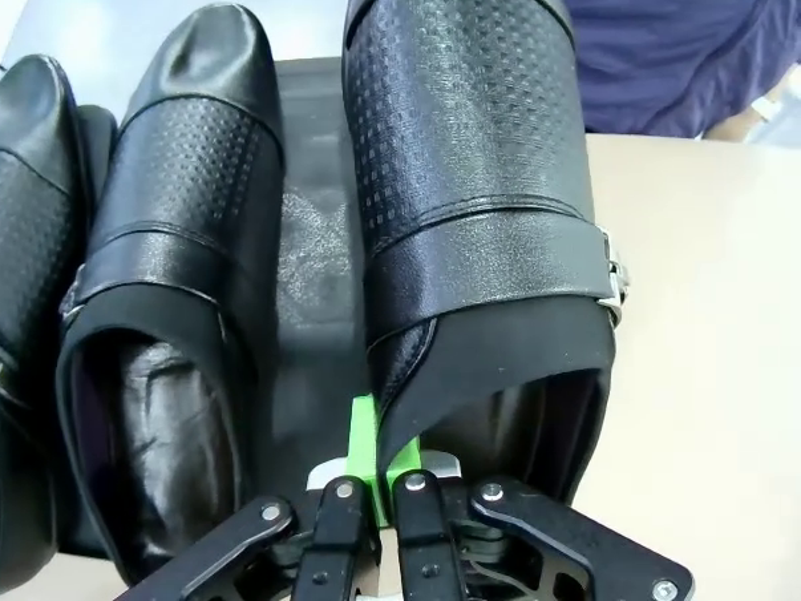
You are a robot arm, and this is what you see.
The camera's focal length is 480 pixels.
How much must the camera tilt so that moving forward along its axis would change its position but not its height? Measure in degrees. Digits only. 73
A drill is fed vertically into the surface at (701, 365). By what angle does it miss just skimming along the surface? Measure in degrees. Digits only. 90
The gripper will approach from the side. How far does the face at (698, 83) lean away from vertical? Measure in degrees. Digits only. 6
